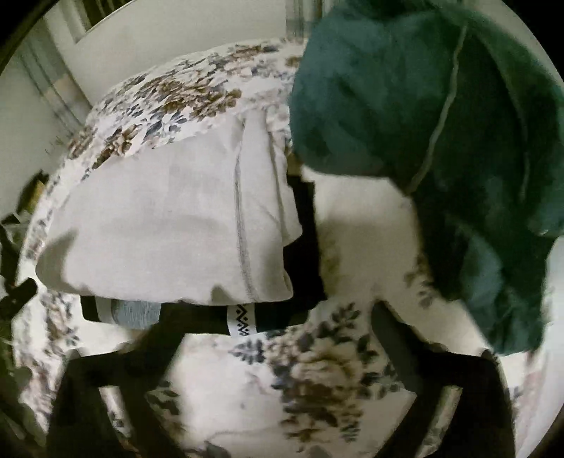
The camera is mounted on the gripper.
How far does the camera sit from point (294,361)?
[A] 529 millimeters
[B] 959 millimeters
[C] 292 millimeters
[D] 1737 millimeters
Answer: C
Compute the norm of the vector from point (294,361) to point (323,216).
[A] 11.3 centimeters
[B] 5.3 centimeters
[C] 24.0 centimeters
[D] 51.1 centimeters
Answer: C
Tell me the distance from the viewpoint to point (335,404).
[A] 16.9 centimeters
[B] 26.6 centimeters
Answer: B
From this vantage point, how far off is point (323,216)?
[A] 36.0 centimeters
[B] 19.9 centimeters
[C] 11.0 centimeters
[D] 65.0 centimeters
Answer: A
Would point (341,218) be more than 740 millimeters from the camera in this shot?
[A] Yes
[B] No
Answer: B
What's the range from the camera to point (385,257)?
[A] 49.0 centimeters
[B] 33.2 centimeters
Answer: B
